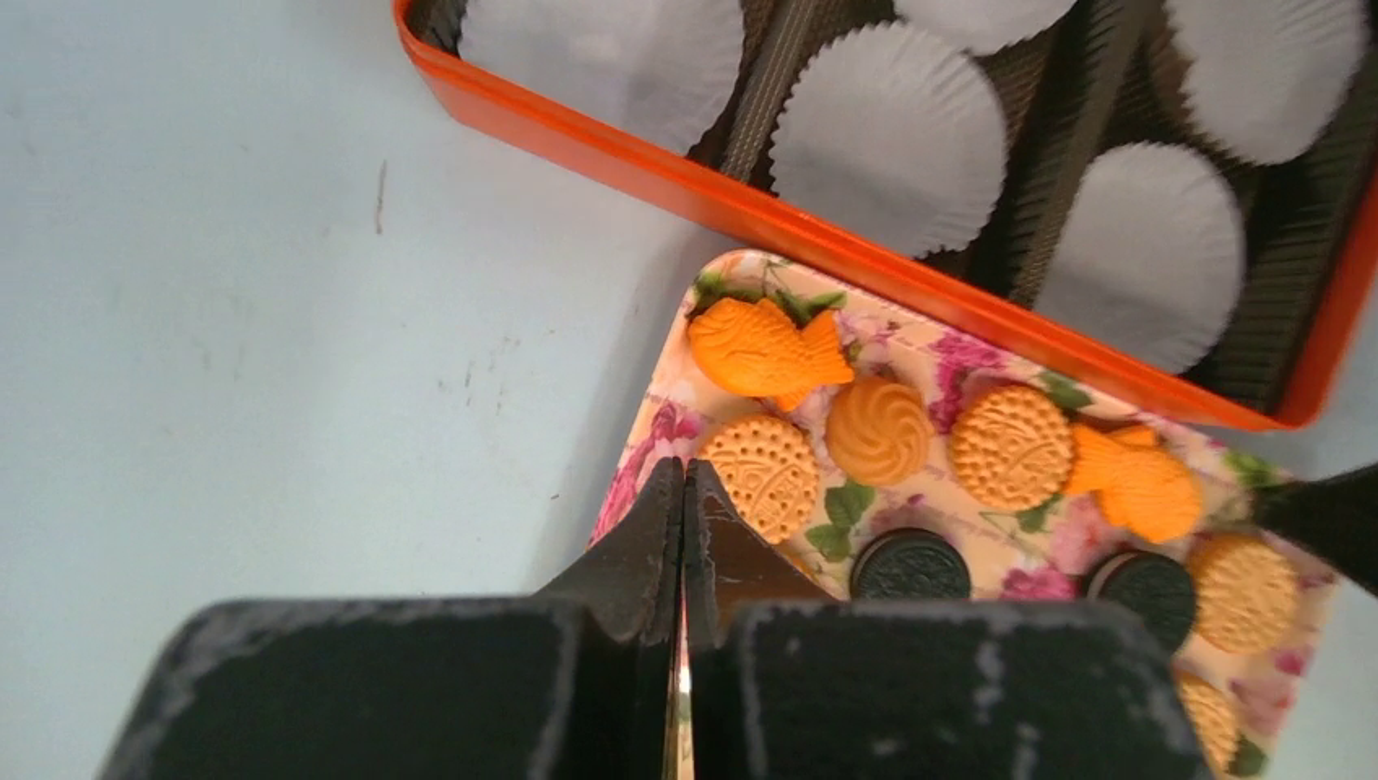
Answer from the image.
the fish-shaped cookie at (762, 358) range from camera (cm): 24.6
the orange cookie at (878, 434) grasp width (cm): 3.8
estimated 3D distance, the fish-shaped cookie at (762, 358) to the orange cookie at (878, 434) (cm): 5.2
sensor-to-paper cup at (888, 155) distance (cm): 24.7
